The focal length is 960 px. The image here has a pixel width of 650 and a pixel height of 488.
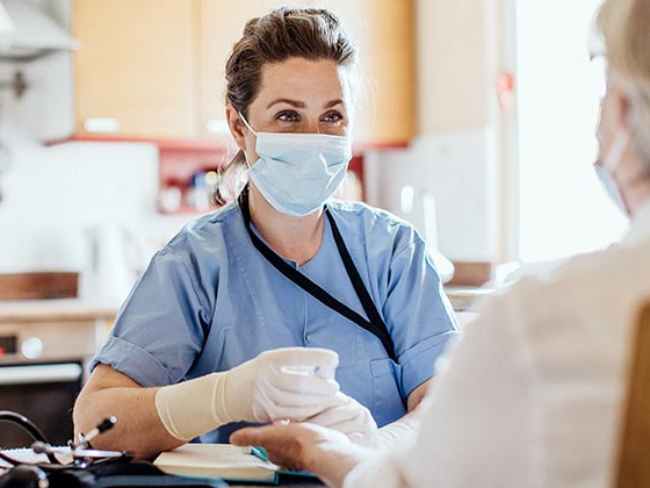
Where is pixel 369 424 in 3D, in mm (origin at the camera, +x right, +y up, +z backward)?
(61, -249, -1326)

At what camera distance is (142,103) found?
3.33 m

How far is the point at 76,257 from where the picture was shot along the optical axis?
3535mm

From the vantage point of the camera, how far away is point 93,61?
10.6 feet

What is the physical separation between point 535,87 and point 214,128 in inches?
44.3

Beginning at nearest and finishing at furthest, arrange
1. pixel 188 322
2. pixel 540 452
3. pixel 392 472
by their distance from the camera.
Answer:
pixel 540 452 < pixel 392 472 < pixel 188 322

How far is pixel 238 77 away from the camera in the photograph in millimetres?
1741

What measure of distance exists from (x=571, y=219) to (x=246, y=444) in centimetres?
217

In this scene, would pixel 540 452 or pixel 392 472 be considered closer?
pixel 540 452

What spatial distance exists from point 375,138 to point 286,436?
8.53 ft

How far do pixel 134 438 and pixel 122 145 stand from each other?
7.82ft

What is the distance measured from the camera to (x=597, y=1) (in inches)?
117

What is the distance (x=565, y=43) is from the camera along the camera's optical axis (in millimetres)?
3151

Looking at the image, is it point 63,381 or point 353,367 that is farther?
point 63,381

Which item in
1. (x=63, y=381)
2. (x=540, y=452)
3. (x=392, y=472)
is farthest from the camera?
(x=63, y=381)

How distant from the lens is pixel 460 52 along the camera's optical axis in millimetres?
3449

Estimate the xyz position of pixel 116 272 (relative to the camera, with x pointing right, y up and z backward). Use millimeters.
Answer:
(-737, -101, -3375)

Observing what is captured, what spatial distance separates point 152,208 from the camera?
12.0ft

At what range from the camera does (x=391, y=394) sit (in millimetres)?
1608

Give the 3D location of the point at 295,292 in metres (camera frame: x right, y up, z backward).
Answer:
(-0.05, -0.08, -1.63)

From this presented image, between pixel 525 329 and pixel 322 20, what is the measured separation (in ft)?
3.59

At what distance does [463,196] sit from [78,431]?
7.26 ft

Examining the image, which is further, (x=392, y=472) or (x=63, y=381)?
(x=63, y=381)
